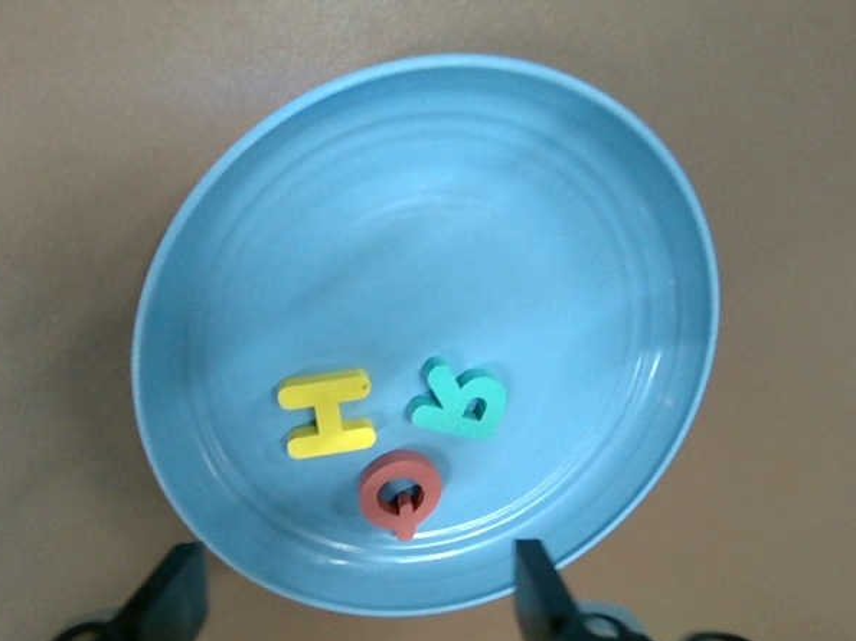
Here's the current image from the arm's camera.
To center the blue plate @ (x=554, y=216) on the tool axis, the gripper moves 6.5 cm right and 10.1 cm up.
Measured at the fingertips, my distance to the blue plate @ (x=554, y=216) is 12.6 cm.
